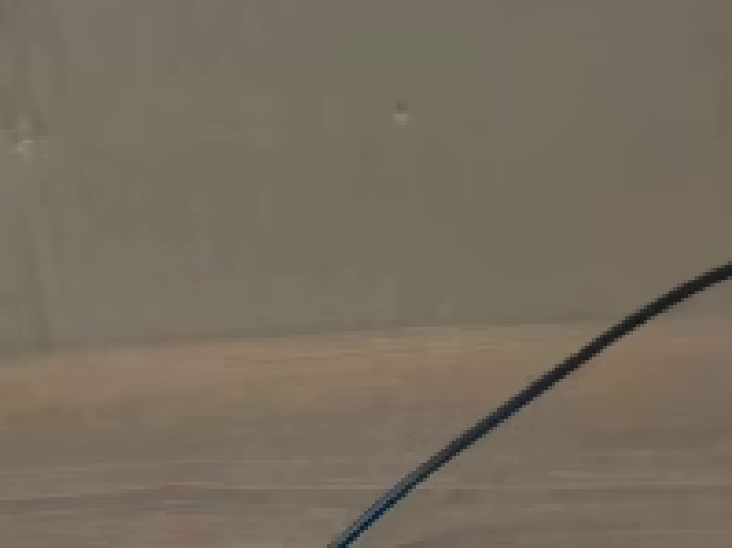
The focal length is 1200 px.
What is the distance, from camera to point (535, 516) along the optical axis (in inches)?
18.35

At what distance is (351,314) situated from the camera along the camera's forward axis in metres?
0.641

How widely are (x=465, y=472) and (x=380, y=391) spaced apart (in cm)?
8.6

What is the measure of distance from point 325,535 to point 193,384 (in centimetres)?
15.5

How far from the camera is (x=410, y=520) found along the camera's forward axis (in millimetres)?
466

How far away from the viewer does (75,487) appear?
0.502m

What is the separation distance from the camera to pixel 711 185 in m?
0.618

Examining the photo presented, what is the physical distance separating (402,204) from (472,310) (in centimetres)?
6.9

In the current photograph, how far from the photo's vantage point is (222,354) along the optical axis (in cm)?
62.3

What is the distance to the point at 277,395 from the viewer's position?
1.896 ft

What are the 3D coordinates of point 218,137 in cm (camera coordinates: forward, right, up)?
(60.9, -7.6, 6.8)

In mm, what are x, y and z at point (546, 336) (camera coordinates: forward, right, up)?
(622, 89, -33)

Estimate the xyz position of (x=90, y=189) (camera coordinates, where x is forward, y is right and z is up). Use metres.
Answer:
(0.616, -0.145, 0.044)

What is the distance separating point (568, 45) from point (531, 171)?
0.062 metres

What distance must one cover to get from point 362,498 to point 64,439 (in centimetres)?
15.0

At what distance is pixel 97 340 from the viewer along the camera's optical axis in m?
0.645

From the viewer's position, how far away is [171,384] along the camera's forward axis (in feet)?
1.944
